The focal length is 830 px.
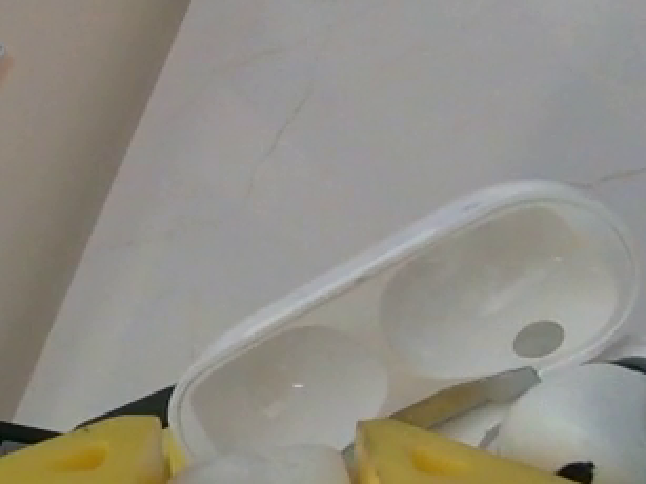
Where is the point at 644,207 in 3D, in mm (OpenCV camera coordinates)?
(161, -19, 430)

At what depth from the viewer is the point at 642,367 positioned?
0.093 metres

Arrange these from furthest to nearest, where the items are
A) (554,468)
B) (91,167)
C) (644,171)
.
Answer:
(91,167) → (644,171) → (554,468)

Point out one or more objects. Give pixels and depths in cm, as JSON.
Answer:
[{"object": "open charging case", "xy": [421, 312], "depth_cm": 9.5}]

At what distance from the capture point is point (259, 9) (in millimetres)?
718

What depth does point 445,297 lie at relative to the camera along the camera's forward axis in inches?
3.71

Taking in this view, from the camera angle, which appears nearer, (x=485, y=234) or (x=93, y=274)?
(x=485, y=234)

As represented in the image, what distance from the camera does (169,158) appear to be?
70.5 centimetres

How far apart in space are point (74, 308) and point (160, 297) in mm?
110

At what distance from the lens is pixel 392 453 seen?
8.4cm

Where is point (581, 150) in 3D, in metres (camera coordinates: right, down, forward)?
(0.141, -0.051, 0.465)

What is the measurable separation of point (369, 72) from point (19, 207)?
353 millimetres

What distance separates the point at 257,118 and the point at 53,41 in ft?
0.794

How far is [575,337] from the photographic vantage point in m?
0.093

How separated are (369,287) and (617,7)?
45.3cm

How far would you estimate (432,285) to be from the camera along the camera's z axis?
0.307ft

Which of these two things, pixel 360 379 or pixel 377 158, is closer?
pixel 360 379

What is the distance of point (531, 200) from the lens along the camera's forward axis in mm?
87
